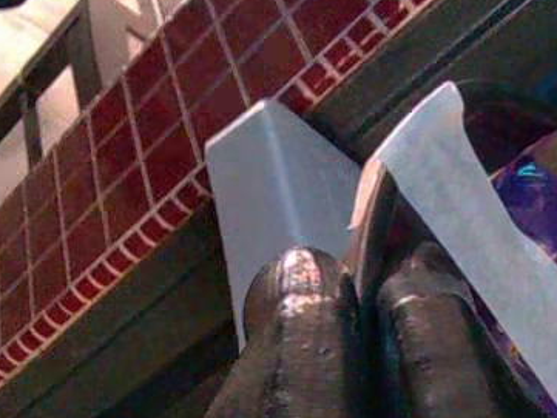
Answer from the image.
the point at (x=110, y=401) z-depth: 58 cm
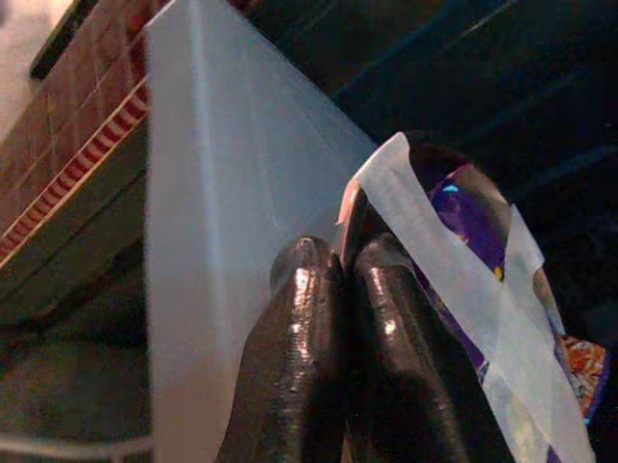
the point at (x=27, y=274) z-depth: 54 cm
